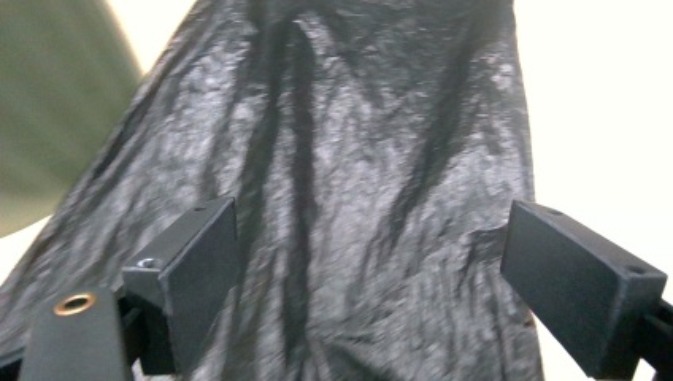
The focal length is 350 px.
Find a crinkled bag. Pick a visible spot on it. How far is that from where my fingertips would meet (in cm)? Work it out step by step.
Where the fingertips would meet: pixel (363, 210), depth ≈ 11.2 cm
Crinkled bag: pixel (342, 183), depth ≈ 17.2 cm
Forward = object depth - fingertip depth = 17.2 - 11.2 = 6.0 cm
Right of the fingertips ≈ -0.6 cm
Down from the fingertips ≈ -1.0 cm
Straight-line distance = √(forward² + right² + down²) = √(6.0² + (-0.6)² + (-1.0)²) = 6.1 cm
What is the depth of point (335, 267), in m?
0.151
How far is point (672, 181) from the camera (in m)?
0.167
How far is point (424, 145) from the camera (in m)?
0.183
